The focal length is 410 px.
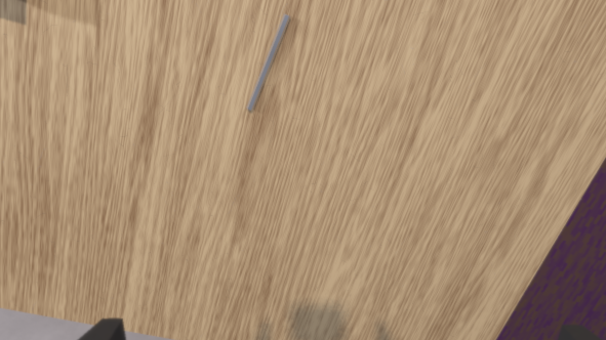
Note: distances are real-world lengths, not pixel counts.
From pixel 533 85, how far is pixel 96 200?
387mm

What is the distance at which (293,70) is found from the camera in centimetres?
32.7

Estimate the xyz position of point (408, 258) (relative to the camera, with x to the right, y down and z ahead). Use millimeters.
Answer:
(104, 87, 400)

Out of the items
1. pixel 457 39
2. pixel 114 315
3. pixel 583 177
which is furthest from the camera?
pixel 114 315

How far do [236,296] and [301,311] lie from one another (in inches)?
2.73

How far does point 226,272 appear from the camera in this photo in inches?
15.67

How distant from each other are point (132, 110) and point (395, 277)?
288mm

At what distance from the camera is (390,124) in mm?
347

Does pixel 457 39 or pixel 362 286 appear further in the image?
pixel 362 286

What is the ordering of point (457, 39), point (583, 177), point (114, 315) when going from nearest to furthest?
1. point (457, 39)
2. point (583, 177)
3. point (114, 315)

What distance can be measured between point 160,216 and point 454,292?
0.300 meters

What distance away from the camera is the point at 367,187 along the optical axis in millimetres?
369

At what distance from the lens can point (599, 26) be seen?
32.3 cm

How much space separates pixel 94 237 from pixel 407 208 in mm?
290

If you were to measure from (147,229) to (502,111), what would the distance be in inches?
13.05

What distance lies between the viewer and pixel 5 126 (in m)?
0.335

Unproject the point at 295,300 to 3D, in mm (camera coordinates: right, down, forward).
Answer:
(-7, 133, 414)

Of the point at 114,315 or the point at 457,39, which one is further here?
the point at 114,315

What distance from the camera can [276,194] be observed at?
1.207ft

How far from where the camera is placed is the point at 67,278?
39.3 centimetres

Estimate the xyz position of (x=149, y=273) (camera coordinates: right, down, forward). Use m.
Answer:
(-0.149, 0.101, 0.395)

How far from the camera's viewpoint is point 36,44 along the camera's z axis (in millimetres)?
313
